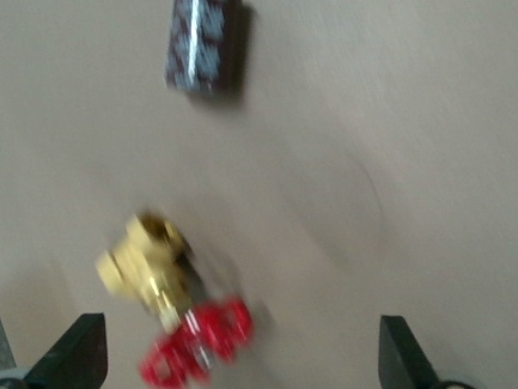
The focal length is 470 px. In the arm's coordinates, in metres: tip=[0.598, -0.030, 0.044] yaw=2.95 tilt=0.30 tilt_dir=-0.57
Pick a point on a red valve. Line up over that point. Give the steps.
Red valve: at (218, 328)
Spot straight below the gripper: (279, 303)
Gap right in the picture ≈ -0.014 m
Gap up in the picture ≈ 0.000 m
Picture right, in the arm's axes = (cos(yaw), sin(yaw)) = (cos(2.95), sin(2.95)) = (-0.982, 0.190)
Picture up, in the arm's axes = (-sin(yaw), cos(yaw)) = (-0.190, -0.982)
Move = gap right × picture right + gap up × picture up = -0.014 × (-0.982, 0.190) + 0.000 × (-0.190, -0.982) = (0.014, -0.003) m
New position = tip + move = (0.598, -0.030) + (0.014, -0.003) = (0.612, -0.033) m
Distance to move = √(0.014² + (-0.003)²) = 0.014 m
Already lined up (within 0.02 m)? 0.014 < 0.02, so yes
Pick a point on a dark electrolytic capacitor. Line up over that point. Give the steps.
Dark electrolytic capacitor: at (208, 1)
Spot straight below the gripper: (279, 303)
Gap right in the picture ≈ -0.019 m
Gap up in the picture ≈ 0.132 m
Picture right, in the arm's axes = (cos(yaw), sin(yaw)) = (cos(2.95), sin(2.95)) = (-0.982, 0.190)
Picture up, in the arm's axes = (-sin(yaw), cos(yaw)) = (-0.190, -0.982)
Move = gap right × picture right + gap up × picture up = -0.019 × (-0.982, 0.190) + 0.132 × (-0.190, -0.982) = (-0.006, -0.133) m
New position = tip + move = (0.598, -0.030) + (-0.006, -0.133) = (0.592, -0.163) m
Distance to move = √((-0.006)² + (-0.133)²) = 0.133 m
Already lined up (within 0.02 m)? 0.133 ≥ 0.02, so no
